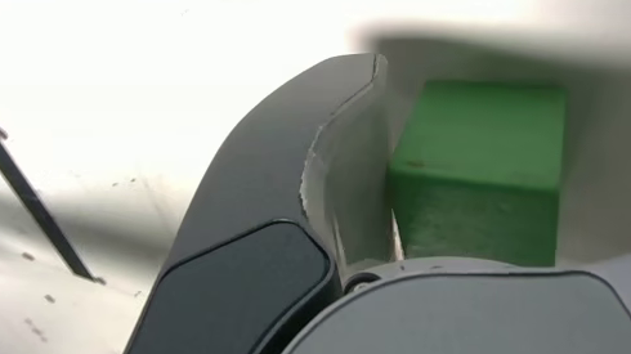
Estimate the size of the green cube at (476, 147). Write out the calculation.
Physical size ≈ 4.7 cm
Opposite edges: (469, 255), (481, 83)
Apparent size = sqrt((481 - 469)^2 + (255 - 83)^2) = 172 px
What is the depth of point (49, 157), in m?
0.26
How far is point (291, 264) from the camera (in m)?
0.07
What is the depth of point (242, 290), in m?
0.07
